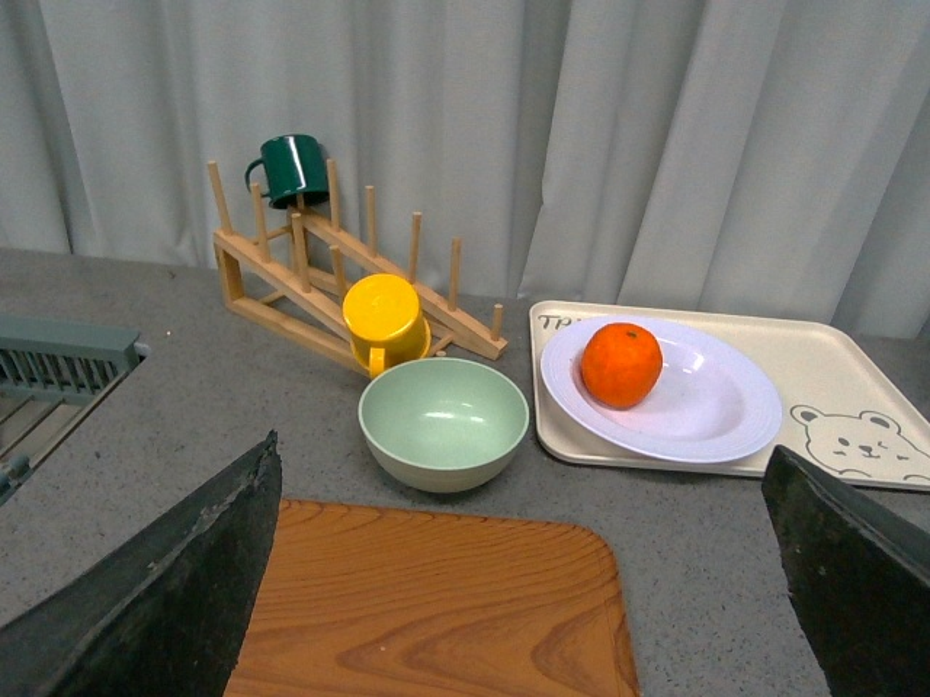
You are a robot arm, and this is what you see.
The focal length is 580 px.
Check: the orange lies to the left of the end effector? no
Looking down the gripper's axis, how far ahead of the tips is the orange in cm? Looks like 37.2 cm.
